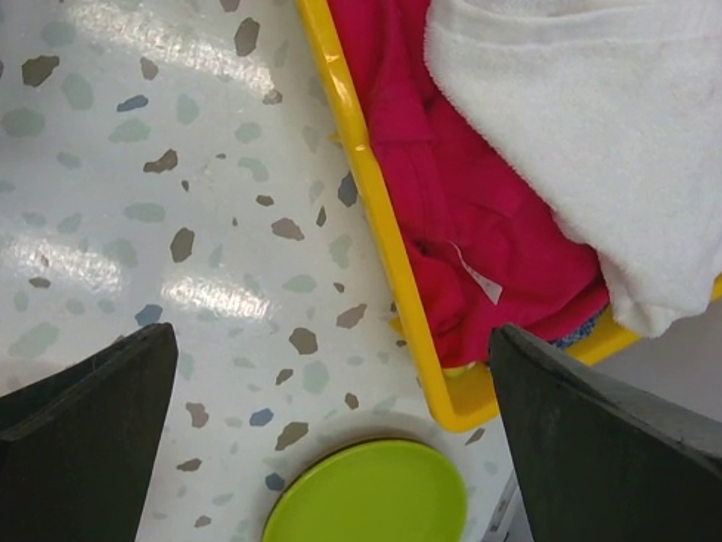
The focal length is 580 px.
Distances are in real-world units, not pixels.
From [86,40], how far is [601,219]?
272 mm

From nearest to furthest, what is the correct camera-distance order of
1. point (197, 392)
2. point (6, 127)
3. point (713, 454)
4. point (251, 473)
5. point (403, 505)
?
point (713, 454)
point (6, 127)
point (197, 392)
point (251, 473)
point (403, 505)

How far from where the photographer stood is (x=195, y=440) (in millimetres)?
363

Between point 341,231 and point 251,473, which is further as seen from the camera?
point 251,473

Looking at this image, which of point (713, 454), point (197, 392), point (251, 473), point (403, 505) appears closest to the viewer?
point (713, 454)

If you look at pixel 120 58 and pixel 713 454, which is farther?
pixel 120 58

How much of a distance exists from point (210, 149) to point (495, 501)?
349 millimetres

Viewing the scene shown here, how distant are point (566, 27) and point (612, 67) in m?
0.038

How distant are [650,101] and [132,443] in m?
0.273

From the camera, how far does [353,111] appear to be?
274 millimetres

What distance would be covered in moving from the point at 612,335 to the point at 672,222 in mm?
98

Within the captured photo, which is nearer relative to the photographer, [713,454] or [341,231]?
[713,454]

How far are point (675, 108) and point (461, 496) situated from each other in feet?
0.945

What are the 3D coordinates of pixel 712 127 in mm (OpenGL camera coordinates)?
(174, 71, -292)

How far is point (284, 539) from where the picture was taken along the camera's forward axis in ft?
1.270

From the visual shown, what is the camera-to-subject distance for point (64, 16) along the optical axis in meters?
0.276

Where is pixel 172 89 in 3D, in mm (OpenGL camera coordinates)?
(-100, 96, -302)

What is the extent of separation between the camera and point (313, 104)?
33.0 cm

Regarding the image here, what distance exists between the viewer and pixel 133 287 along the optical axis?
0.324 metres

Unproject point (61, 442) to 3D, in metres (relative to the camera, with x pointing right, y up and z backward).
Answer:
(-0.046, -0.026, -0.087)

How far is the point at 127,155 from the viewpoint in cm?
30.4

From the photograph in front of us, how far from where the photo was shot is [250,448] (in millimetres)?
378

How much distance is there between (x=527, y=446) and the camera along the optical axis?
12.3cm
